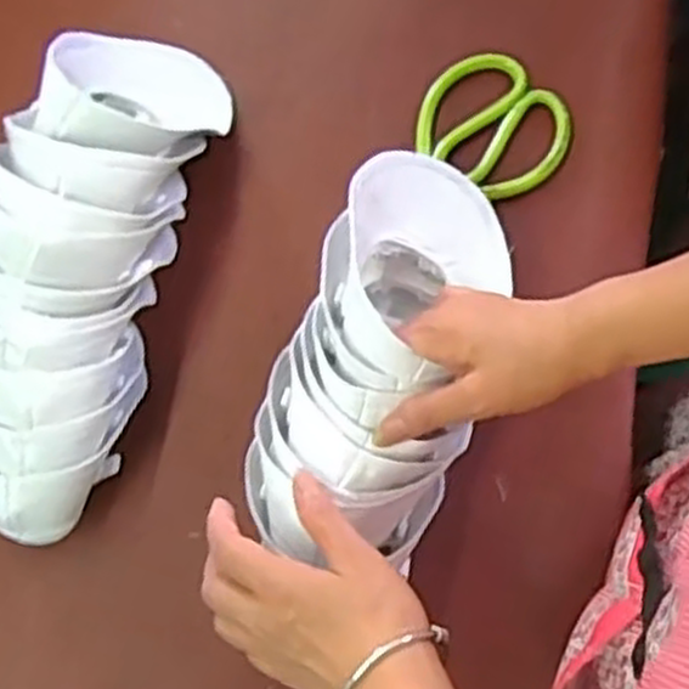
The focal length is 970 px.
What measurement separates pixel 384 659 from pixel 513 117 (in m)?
0.394

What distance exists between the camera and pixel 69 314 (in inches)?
22.31

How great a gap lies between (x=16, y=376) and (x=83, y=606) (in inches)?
6.56

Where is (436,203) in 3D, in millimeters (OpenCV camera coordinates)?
(59, -89, 618)

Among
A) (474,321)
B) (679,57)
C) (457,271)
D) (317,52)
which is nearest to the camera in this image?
(474,321)

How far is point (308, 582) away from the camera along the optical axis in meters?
0.493

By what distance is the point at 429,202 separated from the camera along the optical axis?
0.616m

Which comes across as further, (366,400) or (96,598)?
(96,598)

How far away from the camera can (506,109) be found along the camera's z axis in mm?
686

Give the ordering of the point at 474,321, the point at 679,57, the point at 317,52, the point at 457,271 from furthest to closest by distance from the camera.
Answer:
the point at 679,57, the point at 317,52, the point at 457,271, the point at 474,321

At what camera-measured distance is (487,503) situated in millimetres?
632

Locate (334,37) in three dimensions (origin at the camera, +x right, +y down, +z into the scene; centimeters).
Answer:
(-0.7, -21.8, 70.1)

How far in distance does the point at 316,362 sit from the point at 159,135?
0.177 metres

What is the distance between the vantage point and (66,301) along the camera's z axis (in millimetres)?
566

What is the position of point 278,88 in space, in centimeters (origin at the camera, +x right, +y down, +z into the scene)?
(-4.6, -18.0, 69.4)

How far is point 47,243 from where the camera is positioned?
0.561m

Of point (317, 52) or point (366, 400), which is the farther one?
point (317, 52)

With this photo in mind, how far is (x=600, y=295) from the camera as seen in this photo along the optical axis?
1.647 feet

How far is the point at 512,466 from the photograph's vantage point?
629 mm

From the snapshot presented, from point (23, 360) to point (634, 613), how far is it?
0.358 m

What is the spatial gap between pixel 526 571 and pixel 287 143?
0.340 metres

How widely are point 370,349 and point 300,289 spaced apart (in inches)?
6.55

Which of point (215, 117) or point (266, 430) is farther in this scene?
point (215, 117)
